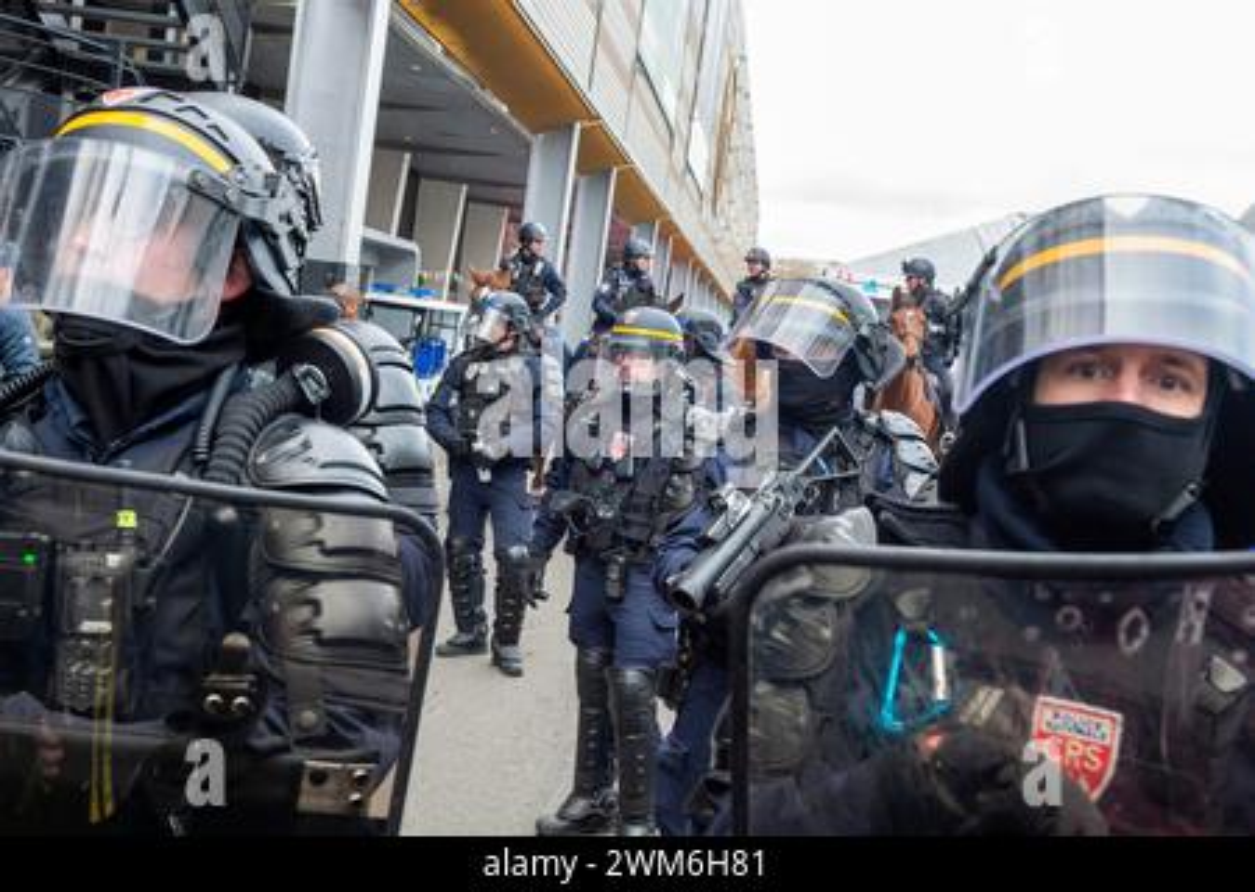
- Compute the real length of the police badge on shield near (x=1077, y=740). I need it in metres. Roughly is fine.
= 0.1
- Is the police badge on shield near (x=1077, y=740) more than 0.03 meters wide, edge to edge?
= yes
